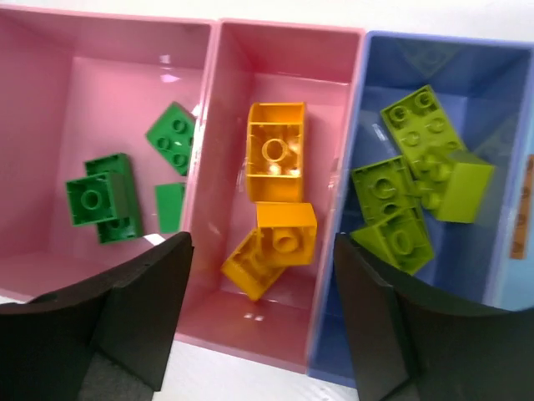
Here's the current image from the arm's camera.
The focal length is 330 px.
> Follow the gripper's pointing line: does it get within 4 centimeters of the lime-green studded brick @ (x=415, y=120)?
no
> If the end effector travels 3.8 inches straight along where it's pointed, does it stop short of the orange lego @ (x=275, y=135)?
no
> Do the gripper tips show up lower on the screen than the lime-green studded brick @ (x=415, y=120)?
yes
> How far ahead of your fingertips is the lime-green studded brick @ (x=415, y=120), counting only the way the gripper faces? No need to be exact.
0.08 meters
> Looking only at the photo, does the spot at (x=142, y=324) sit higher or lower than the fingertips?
lower
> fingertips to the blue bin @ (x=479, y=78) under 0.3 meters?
yes
